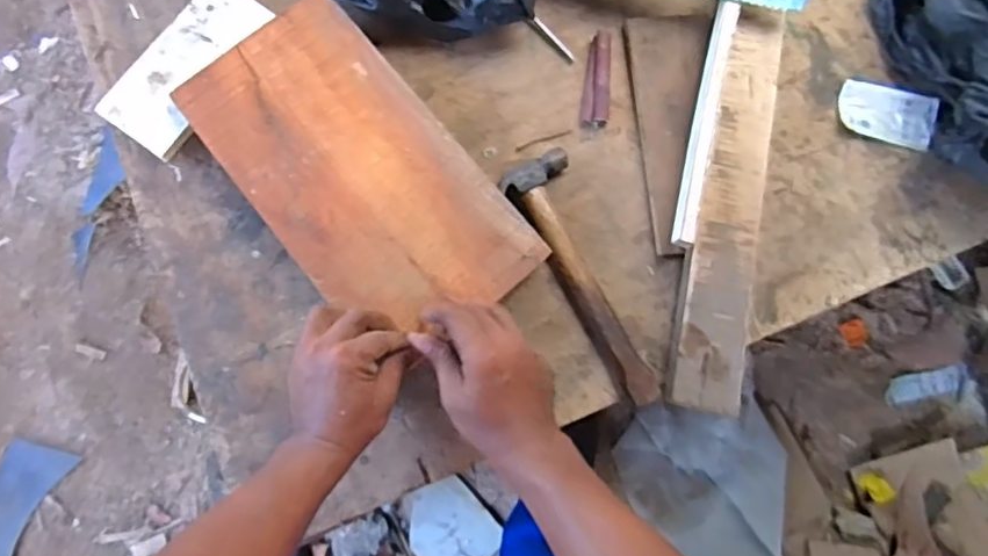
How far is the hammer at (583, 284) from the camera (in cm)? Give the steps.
Opposite edges: (533, 159), (635, 407)
Physical size parallel to the image plane ≈ 26.0 cm
Size in the image = √((635 − 533)² + (407 − 159)²) = 268 px
Focal length ≈ 660 px
Distance from the camera = focal length × physical size ÷ size in the image = 660 × 26.0 ÷ 268 = 64.0 cm
